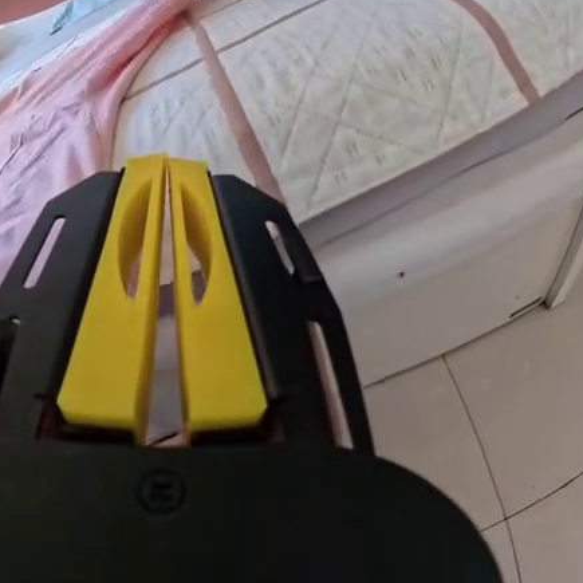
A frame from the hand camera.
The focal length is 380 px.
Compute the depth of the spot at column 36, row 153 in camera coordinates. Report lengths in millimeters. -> about 265 millimeters
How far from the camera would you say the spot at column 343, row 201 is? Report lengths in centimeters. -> about 23.3 centimeters
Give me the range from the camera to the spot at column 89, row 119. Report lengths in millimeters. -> about 249 millimeters
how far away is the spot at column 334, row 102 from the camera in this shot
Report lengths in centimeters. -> about 21.8 centimeters
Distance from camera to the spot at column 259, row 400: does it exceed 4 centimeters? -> yes
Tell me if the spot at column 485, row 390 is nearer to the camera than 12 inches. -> no
